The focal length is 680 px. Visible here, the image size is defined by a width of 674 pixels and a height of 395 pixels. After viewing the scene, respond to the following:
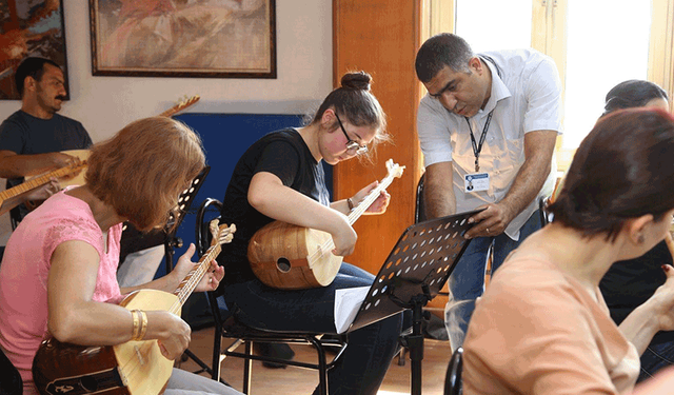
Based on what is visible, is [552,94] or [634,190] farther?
[552,94]

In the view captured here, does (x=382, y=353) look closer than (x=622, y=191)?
No

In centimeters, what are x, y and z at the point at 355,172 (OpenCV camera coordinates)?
(10, -14, 372)

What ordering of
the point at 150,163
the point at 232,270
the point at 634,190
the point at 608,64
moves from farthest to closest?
the point at 608,64 → the point at 232,270 → the point at 150,163 → the point at 634,190

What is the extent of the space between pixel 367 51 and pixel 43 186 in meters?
1.79

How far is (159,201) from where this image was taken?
64.1 inches

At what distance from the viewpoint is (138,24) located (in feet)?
13.5

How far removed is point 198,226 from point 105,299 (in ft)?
1.99

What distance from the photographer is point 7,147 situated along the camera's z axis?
371cm

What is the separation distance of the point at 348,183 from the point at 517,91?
57.1 inches

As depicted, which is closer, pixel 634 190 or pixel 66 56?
pixel 634 190

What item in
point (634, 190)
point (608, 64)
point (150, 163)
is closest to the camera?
point (634, 190)

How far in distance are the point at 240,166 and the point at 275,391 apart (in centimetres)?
118

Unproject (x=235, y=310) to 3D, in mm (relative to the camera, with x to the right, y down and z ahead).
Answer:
(-325, 361, 2184)

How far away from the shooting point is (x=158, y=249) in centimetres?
357

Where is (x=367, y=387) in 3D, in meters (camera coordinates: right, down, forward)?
(0.10, 0.62, 2.23)

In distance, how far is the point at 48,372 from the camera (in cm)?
145

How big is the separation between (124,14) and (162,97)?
549mm

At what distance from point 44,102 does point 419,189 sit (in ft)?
7.91

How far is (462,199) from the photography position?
260 centimetres

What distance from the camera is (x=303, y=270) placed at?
82.6 inches

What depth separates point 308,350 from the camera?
3.51 m

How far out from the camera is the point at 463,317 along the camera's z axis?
2533 millimetres
